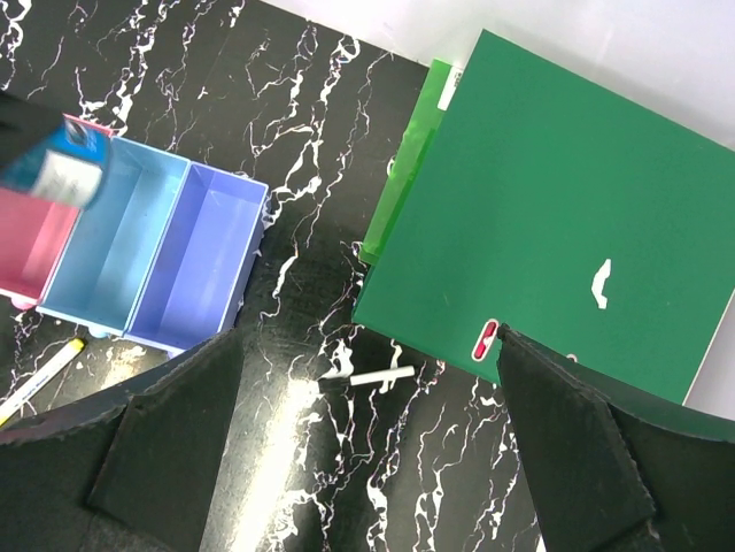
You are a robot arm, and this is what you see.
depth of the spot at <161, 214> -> Around 468mm.
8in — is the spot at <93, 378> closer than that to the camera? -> no
